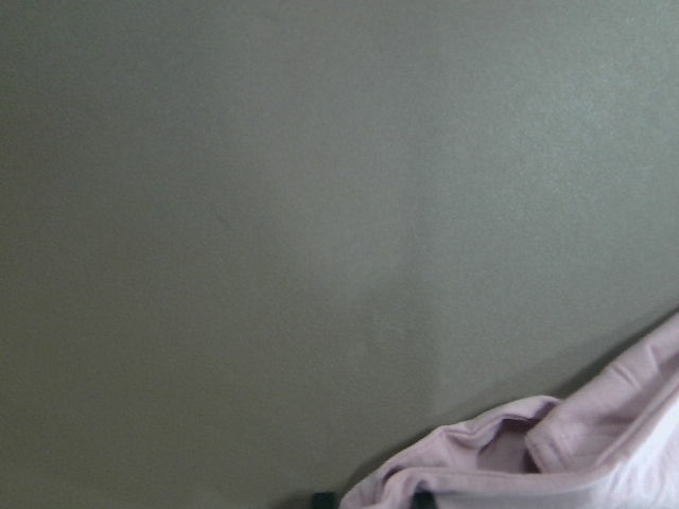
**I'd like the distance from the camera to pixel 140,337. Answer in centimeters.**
14.7 cm

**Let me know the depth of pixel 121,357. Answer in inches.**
5.8 in

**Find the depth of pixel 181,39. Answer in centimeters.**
15.2 cm

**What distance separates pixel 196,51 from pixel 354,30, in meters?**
0.051 m

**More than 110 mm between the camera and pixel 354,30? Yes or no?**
yes

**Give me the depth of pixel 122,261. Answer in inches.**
5.8 in

